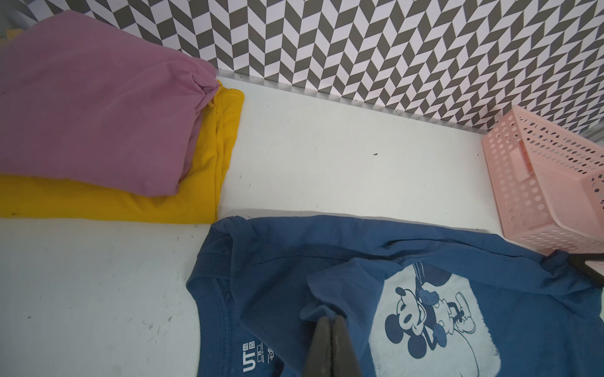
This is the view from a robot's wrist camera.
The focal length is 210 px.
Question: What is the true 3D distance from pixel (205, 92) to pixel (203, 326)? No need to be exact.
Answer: 0.26 m

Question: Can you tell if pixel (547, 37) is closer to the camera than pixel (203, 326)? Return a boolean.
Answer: False

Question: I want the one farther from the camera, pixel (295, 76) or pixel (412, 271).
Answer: Pixel (295, 76)

